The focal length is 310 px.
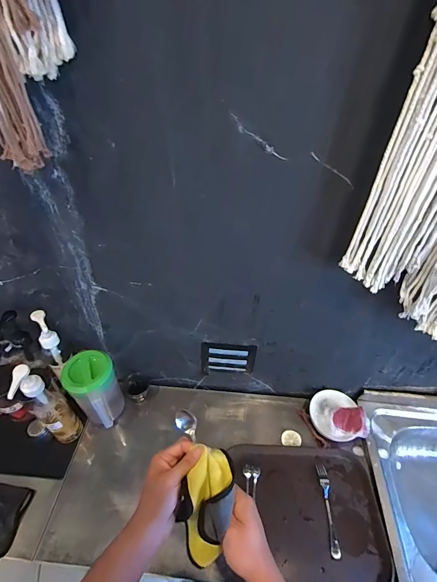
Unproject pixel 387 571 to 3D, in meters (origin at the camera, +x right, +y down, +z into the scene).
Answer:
(0.376, 0.627, 0.683)

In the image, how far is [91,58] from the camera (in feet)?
1.342

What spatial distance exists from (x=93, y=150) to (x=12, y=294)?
0.486 m

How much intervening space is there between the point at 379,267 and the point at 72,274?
2.086 ft

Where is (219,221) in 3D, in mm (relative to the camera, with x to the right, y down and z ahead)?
(2, -129, 563)

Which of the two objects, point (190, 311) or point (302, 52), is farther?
point (190, 311)

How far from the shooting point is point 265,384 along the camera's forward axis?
966 mm

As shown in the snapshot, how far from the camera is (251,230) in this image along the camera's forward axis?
0.571 m

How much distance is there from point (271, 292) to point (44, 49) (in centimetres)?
54.7

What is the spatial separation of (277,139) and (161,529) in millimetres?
592

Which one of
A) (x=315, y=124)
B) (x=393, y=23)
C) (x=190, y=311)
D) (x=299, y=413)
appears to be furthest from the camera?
(x=299, y=413)

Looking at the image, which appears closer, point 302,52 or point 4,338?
point 302,52

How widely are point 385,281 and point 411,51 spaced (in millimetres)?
340

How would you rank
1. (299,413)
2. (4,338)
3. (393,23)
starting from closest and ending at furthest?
(393,23)
(4,338)
(299,413)

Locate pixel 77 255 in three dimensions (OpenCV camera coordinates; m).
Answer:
(-0.303, -0.076, 0.657)

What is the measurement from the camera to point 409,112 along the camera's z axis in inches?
14.94

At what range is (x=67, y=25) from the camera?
38.0 centimetres

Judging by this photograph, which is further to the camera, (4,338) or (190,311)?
(4,338)

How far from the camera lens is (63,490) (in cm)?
80.5

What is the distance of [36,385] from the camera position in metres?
0.708

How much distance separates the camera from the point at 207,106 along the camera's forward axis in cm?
44.1

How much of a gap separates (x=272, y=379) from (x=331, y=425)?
203 millimetres

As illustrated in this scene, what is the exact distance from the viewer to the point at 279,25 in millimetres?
387
